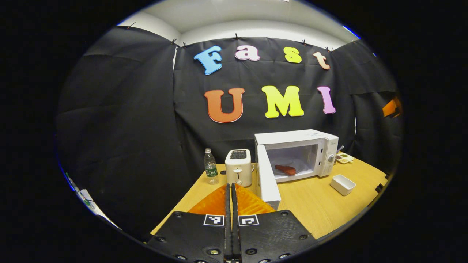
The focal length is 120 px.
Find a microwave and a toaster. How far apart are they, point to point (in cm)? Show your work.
Microwave: at (294, 152), depth ≈ 63.7 cm
Toaster: at (238, 163), depth ≈ 47.5 cm
Difference in the image plane ≈ 36.0 cm
Depth difference = 63.7 − 47.5 = 16.2 cm
Straight-line distance = √(difference in the image plane² + depth difference²) = √(36.0² + 16.2²) = 39.5 cm
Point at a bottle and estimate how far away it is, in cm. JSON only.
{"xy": [208, 160], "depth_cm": 51.8}
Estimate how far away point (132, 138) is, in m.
0.489
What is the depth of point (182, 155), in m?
0.840
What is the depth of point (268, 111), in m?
0.841
